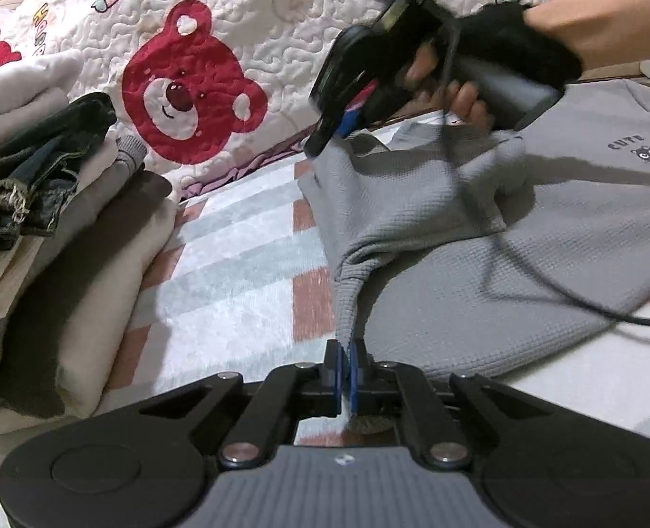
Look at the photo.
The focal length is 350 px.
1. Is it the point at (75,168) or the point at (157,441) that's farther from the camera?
The more distant is the point at (75,168).
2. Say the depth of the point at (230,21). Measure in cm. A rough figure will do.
About 41 cm from the camera.
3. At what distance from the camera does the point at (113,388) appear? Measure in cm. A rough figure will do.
Around 23 cm.
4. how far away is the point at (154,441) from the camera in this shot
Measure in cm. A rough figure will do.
The camera is 6 cm from the point at (154,441).
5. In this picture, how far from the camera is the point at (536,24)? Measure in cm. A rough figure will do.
16 cm or so.
